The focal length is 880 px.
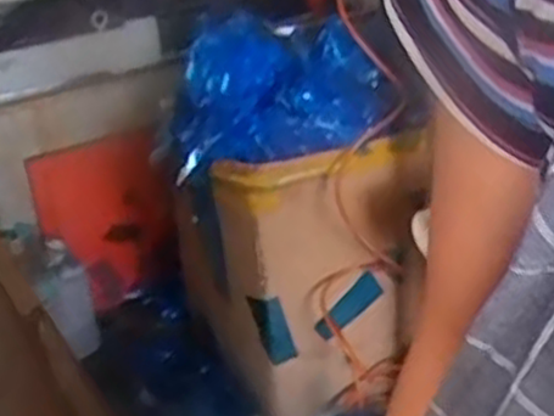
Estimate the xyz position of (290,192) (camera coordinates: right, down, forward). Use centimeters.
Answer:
(2.0, -2.3, 133.3)

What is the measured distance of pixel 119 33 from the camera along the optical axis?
1500 mm

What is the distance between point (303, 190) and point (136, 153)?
0.453 m

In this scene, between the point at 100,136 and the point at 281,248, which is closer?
the point at 281,248

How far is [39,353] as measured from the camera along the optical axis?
696mm

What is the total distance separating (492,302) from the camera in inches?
8.96

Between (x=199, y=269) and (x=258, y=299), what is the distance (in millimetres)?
130

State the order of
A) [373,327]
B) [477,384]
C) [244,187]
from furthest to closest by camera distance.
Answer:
[373,327]
[244,187]
[477,384]

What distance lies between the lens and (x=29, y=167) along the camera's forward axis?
1.557 m

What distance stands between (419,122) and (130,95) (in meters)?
0.530

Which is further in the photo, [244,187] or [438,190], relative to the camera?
[244,187]

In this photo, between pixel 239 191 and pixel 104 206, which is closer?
pixel 239 191

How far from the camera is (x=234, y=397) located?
1637 millimetres

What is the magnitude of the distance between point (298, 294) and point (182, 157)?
294 millimetres

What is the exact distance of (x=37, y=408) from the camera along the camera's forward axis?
0.653 metres

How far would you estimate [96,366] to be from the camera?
1.694m

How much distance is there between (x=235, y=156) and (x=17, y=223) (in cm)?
48.2

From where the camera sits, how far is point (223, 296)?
4.928 ft

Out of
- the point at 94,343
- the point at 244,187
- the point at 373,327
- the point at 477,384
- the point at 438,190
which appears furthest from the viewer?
the point at 94,343

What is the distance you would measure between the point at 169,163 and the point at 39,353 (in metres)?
0.739

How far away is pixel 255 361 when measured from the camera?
152.5 centimetres

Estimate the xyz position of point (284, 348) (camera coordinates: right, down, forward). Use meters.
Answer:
(0.013, 0.238, 1.489)

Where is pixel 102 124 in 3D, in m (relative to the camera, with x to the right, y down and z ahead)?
(-0.314, -0.151, 1.603)
